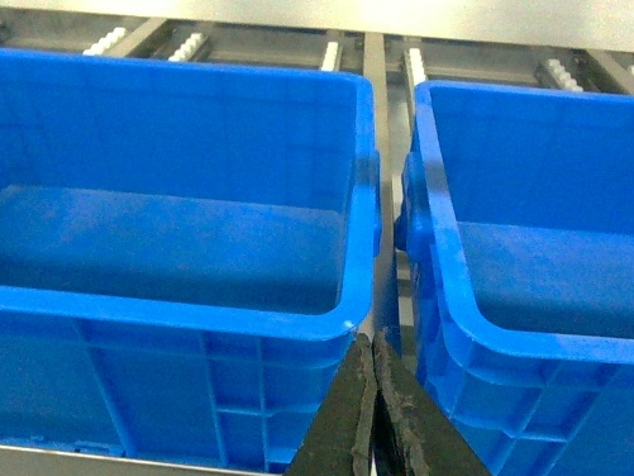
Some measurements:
| point 265,376 camera depth | 10.3 inches. |
| range point 424,320 to point 265,376 | 5.1 inches. |
| point 290,117/point 520,474 closer to camera | Point 520,474. |
